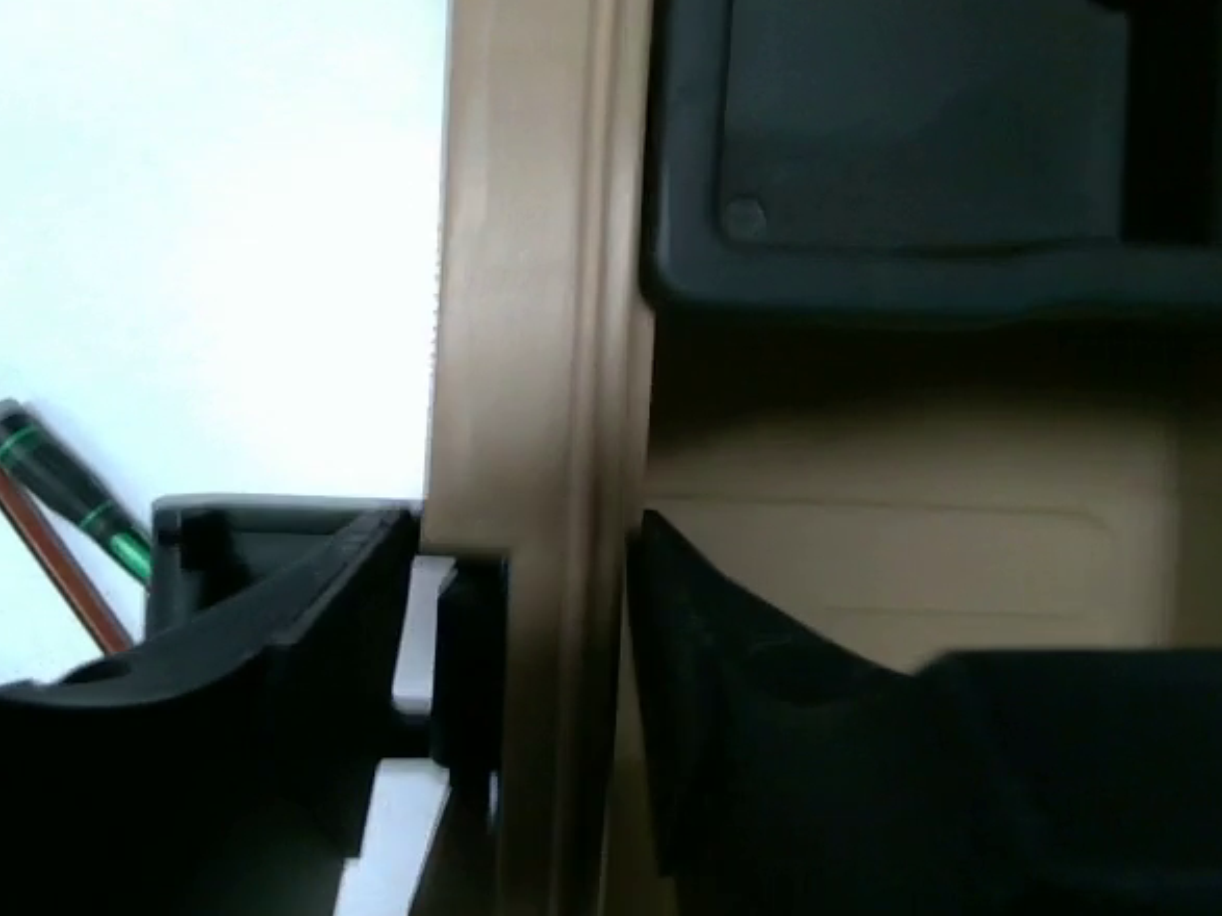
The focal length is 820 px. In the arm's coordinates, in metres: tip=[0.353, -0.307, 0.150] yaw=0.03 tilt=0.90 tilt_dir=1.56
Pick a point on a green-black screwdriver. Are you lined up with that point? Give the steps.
Green-black screwdriver: at (19, 442)
Spot straight below the gripper: (512, 526)
Offset right in the picture: about -0.164 m
Offset up in the picture: about 0.015 m
Picture right, in the arm's axes = (cos(yaw), sin(yaw)) = (cos(0.03), sin(0.03)) = (1.000, 0.030)
Picture up, in the arm's axes = (-sin(yaw), cos(yaw)) = (-0.030, 1.000)
Move = offset right * picture right + offset up * picture up = -0.164 * (1.000, 0.030) + 0.015 * (-0.030, 1.000) = (-0.164, 0.010) m
New position = tip + move = (0.353, -0.307) + (-0.164, 0.010) = (0.189, -0.297) m
Distance to move = sqrt((-0.164)^2 + 0.010^2) = 0.164 m
Lined up (within 0.02 m)? 0.164 >= 0.02, so no
